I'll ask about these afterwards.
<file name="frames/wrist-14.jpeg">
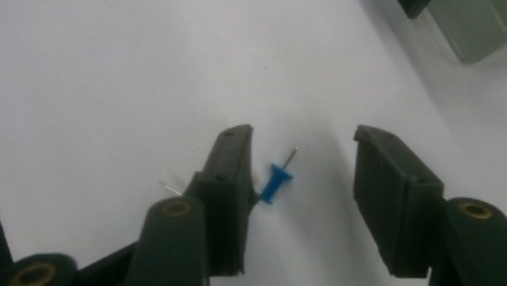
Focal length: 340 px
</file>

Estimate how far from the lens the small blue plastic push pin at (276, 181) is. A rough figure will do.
0.12 m.
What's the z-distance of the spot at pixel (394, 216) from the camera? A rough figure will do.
0.07 m.
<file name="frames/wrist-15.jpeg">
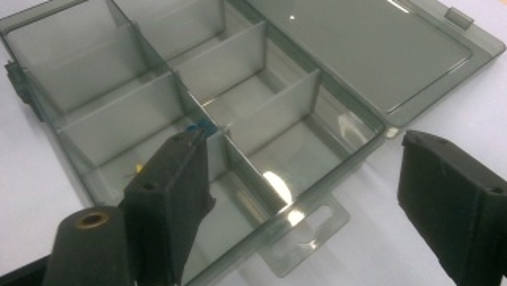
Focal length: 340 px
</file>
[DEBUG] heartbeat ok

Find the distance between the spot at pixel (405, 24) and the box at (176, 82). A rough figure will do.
0.18 m.
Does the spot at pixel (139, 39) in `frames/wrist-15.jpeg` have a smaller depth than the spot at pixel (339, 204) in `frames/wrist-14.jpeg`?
No.
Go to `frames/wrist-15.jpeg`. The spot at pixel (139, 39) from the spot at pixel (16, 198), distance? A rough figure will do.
0.11 m.
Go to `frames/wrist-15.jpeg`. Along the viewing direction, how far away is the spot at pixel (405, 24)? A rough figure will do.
0.26 m.
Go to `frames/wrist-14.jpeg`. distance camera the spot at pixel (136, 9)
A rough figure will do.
0.14 m.
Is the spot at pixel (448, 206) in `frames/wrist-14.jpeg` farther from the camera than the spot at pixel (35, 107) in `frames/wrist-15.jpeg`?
No.
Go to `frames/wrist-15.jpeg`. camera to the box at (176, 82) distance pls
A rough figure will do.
0.19 m.
